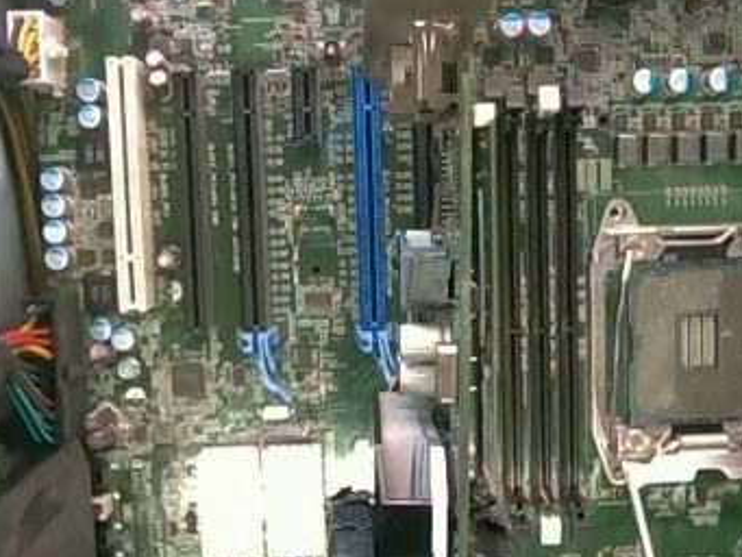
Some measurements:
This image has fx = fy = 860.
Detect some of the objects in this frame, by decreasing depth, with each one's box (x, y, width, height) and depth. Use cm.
colored wire bundle: [9, 15, 32, 50]; 27.0 cm
colored wire bundle: [2, 320, 59, 128]; 27.0 cm

